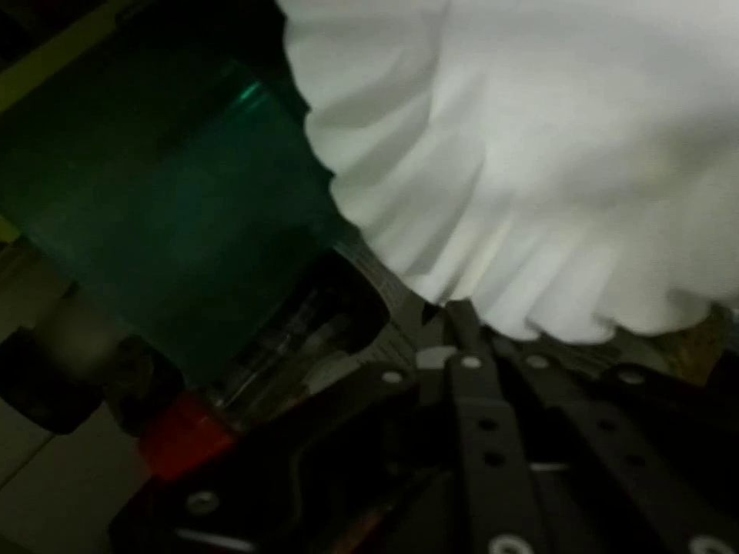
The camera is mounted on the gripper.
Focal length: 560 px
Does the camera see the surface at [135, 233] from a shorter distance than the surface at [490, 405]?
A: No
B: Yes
A
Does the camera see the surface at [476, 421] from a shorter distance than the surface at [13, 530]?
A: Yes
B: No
A
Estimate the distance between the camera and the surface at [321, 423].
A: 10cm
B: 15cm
A
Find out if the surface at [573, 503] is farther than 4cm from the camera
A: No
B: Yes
B
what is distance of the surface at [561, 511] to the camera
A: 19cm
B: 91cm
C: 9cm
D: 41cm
C
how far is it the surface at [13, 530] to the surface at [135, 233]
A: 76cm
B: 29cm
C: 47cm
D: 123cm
B
